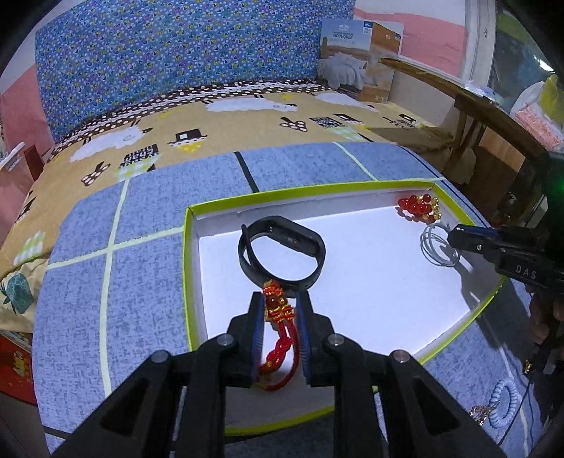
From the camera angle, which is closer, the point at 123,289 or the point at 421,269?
the point at 123,289

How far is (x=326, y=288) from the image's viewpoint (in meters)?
0.150

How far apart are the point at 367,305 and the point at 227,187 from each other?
0.177 meters

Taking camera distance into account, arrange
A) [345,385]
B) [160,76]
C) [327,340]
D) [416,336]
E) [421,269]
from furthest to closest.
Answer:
1. [160,76]
2. [421,269]
3. [416,336]
4. [327,340]
5. [345,385]

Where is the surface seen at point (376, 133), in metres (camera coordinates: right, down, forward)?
(0.314, -0.350, 0.583)

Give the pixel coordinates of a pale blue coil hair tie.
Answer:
(502, 405)

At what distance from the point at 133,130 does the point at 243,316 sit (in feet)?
2.616

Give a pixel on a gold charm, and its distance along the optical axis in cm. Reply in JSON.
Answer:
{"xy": [436, 209], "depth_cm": 19.0}

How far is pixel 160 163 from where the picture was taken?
38.2cm

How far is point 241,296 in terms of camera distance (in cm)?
14.4

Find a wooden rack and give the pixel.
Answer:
(469, 106)

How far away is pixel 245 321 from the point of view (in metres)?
0.087

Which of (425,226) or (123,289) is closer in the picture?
(123,289)

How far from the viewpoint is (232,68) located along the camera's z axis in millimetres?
900

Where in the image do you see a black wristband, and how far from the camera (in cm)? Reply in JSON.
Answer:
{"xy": [282, 252], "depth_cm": 16.9}

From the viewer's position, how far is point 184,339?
12.1cm

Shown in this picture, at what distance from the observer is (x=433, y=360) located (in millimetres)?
111

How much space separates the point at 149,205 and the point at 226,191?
0.087 meters

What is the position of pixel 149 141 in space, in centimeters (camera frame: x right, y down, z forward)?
(-35.6, -27.8, 47.4)

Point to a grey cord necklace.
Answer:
[435,247]

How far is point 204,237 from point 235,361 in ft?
0.412

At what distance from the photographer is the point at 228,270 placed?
0.513ft

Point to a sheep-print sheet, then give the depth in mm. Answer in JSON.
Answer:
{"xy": [226, 116], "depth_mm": 601}
